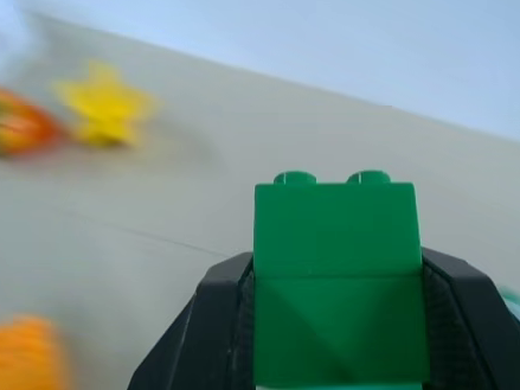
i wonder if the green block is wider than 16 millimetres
yes
